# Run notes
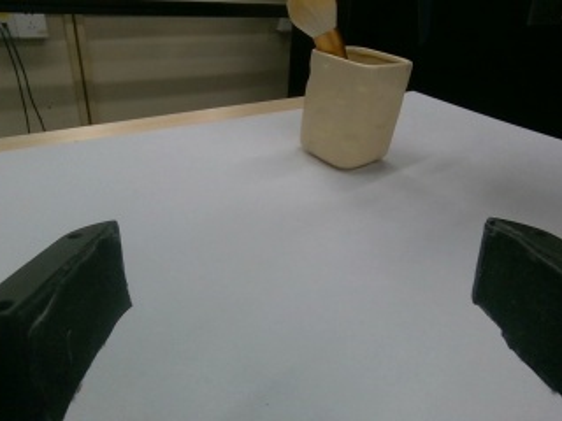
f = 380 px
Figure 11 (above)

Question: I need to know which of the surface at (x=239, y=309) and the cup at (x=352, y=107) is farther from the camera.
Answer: the cup at (x=352, y=107)

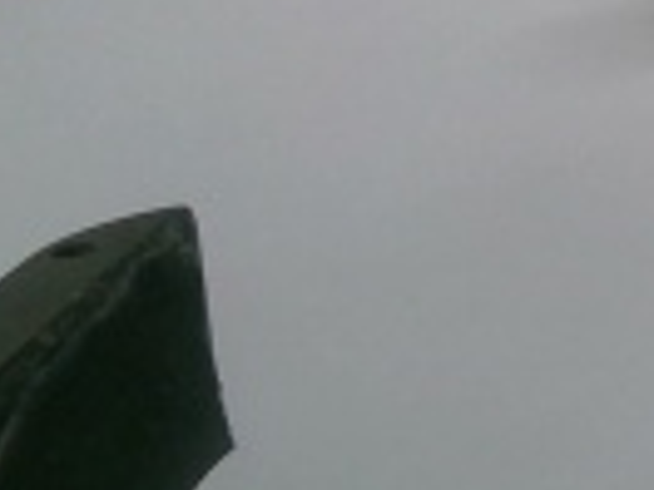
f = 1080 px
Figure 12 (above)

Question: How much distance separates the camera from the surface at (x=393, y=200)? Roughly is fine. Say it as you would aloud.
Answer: thirty-one centimetres

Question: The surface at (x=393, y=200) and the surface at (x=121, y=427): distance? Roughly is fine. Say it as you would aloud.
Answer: twenty-three centimetres

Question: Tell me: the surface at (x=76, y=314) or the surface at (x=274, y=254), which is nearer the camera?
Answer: the surface at (x=76, y=314)

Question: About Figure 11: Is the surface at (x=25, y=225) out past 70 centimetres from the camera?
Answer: no

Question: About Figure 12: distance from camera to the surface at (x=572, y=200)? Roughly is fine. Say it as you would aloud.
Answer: thirty centimetres

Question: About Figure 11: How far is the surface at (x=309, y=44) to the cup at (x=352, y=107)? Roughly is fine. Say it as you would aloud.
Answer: one hundred twenty-one centimetres

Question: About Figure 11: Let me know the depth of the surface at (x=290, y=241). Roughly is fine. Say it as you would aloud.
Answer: twenty-nine centimetres

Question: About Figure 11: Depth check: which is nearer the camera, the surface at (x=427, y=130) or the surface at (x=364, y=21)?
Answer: the surface at (x=427, y=130)

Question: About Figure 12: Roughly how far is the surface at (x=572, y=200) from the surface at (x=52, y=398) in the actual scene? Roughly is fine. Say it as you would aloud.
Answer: twenty-four centimetres

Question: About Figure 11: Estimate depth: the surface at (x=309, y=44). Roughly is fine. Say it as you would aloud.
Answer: one hundred forty-five centimetres

